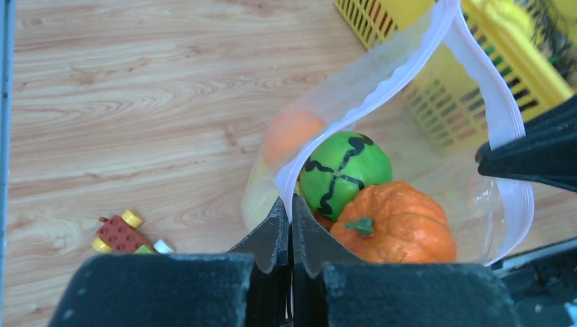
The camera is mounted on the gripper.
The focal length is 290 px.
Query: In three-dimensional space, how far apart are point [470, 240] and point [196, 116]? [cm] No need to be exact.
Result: It comes to 49 centimeters.
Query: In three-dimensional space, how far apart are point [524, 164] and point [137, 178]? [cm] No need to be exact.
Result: It comes to 46 centimeters.
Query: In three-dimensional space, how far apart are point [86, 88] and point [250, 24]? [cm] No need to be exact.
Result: It comes to 30 centimeters.
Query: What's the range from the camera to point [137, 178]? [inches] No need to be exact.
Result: It's 17 inches away.
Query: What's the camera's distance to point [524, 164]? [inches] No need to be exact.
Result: The depth is 5 inches.
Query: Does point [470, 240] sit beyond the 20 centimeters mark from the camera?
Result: Yes
